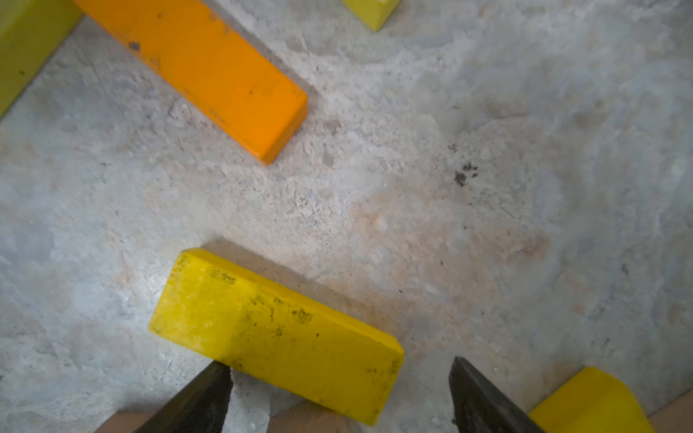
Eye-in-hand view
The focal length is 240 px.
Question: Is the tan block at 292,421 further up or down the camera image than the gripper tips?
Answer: The tan block at 292,421 is further down in the camera image.

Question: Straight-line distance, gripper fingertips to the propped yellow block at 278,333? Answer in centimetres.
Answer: Looks like 3 centimetres.

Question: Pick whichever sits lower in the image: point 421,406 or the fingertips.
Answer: Point 421,406 is lower in the image.

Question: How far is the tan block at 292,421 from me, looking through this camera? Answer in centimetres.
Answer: It's roughly 9 centimetres from the lens.

